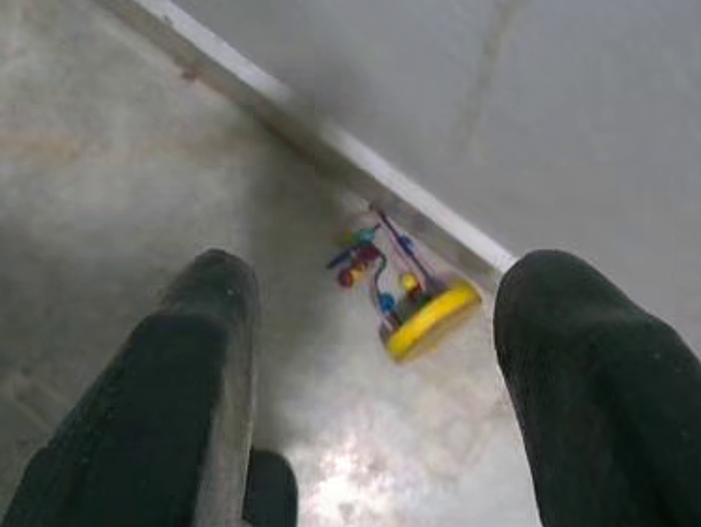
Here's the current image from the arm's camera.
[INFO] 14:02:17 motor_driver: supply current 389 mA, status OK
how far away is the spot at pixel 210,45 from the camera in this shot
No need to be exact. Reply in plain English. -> It's roughly 58 cm from the lens.
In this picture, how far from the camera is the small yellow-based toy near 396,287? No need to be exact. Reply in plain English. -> Its depth is about 65 cm.
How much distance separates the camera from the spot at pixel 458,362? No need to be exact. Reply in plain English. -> 65 cm.
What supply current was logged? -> 389 mA
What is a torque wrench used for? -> It is used to tighten bolts or nuts to a specific torque.
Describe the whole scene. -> The camera looks down past two dark gripper fingers at a mottled grey floor. A colourful bead toy with a yellow base lies on the floor between them, next to a pale edge running diagonally. Beyond that edge is a plain grey surface, and light reflects off the floor near the bottom.
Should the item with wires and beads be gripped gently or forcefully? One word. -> Gently
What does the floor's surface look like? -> It is a mottled grey with uneven, lighter and darker patches.
